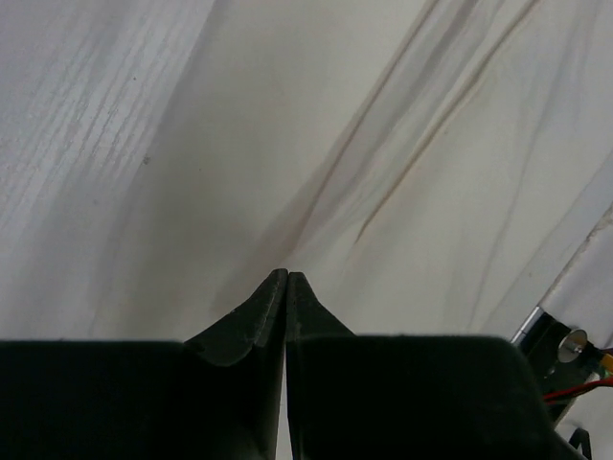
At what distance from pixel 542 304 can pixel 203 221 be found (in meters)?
0.244

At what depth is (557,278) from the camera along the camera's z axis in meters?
0.262

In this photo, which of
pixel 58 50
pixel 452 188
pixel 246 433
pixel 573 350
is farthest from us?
pixel 573 350

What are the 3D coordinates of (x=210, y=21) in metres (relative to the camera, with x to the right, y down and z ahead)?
(-0.036, -0.084, 0.146)

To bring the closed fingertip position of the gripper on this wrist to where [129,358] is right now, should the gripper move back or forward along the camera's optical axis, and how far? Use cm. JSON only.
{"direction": "back", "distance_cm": 11.7}

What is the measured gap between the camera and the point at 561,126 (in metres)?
0.216

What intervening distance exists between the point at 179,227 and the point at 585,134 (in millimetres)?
240

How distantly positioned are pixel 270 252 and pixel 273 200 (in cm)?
2.6

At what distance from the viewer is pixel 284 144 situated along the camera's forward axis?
171 millimetres

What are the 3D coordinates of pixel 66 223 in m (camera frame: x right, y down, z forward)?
(-0.098, -0.005, 0.155)

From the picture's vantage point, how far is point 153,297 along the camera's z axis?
0.581ft

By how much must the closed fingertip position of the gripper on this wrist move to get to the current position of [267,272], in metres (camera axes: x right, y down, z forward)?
(-0.012, 0.002, 0.041)

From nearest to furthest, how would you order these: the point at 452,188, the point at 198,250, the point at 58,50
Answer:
1. the point at 58,50
2. the point at 198,250
3. the point at 452,188

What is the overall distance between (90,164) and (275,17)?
0.315ft

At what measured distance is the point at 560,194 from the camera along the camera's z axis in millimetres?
234

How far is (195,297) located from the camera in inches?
7.22

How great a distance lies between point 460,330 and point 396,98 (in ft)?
0.517

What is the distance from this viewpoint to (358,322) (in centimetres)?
21.9

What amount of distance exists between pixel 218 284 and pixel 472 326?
0.568 ft

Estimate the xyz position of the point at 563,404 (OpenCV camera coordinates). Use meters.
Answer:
(0.226, 0.146, 0.320)

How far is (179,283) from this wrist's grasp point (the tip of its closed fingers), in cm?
6.1

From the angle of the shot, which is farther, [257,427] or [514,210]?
[514,210]

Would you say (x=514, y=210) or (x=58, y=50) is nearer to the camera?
(x=58, y=50)

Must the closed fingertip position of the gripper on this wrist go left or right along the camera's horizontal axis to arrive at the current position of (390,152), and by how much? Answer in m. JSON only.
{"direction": "right", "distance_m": 0.050}

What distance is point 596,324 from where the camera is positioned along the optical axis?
29.4cm

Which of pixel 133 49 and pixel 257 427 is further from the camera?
pixel 133 49

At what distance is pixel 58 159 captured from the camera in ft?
0.480
